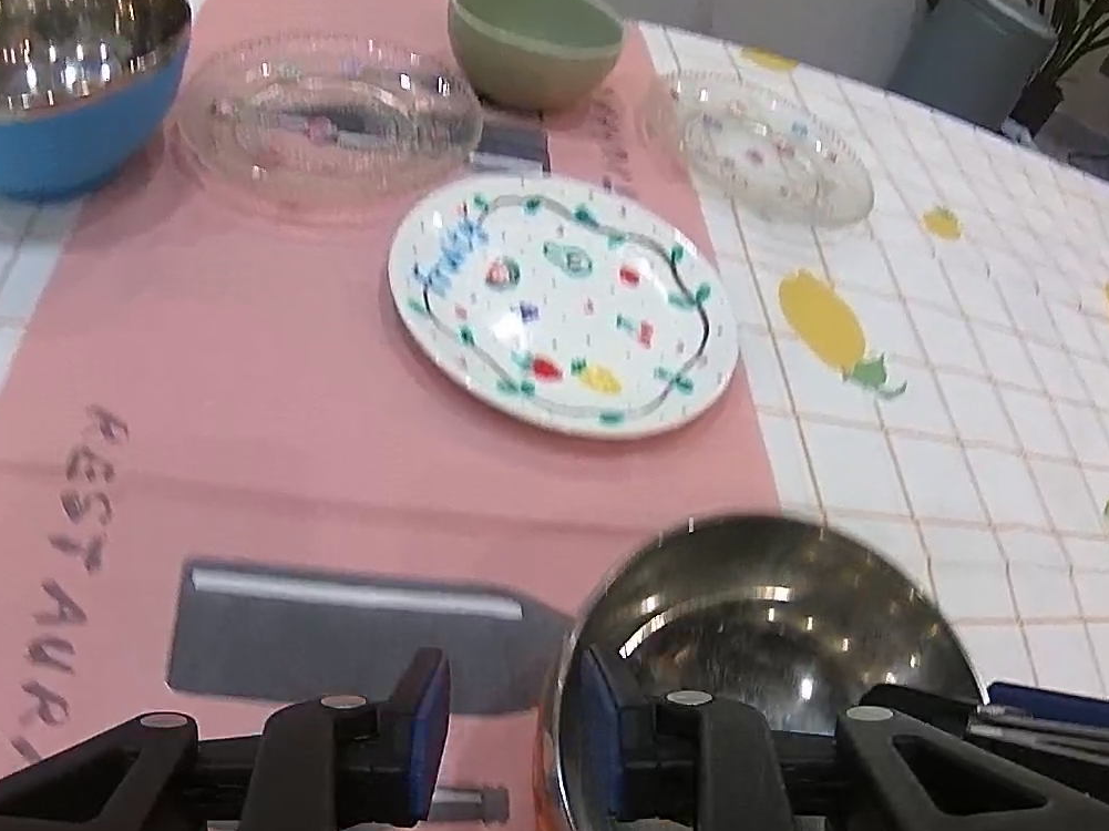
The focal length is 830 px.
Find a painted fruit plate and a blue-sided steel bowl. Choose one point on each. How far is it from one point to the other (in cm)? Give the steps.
Painted fruit plate: pixel (551, 296), depth ≈ 33.9 cm
Blue-sided steel bowl: pixel (52, 75), depth ≈ 30.1 cm
Gap across the image ≈ 24.9 cm
Depth gap = 33.9 - 30.1 = 3.8 cm
Total distance = √(gap across the image² + depth gap²) = √(24.9² + 3.8²) = 25.2 cm
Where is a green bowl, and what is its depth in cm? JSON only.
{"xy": [526, 71], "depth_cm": 39.0}
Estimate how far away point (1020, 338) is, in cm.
44.2
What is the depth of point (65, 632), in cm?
21.9
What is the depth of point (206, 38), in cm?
41.2
